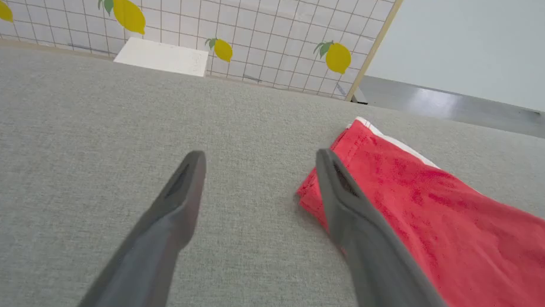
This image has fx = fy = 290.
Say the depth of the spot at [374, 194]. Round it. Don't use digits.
Twenty-five centimetres.
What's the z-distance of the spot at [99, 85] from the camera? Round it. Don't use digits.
Twenty-eight centimetres.
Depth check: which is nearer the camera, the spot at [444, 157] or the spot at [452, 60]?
The spot at [444, 157].
